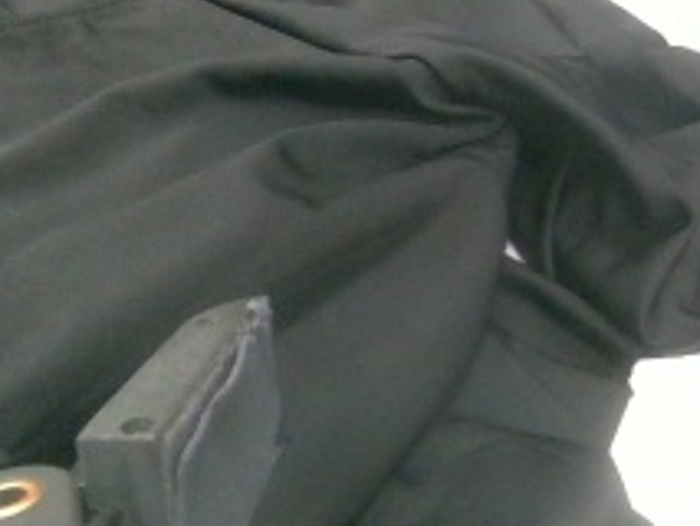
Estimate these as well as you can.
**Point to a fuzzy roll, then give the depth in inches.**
no fuzzy roll in view

**Who's farther from the camera here, the spot at (458, 54) or the spot at (254, 31)?**
the spot at (254, 31)

**please estimate depth for the spot at (639, 366)
Use inches.**
7.5in

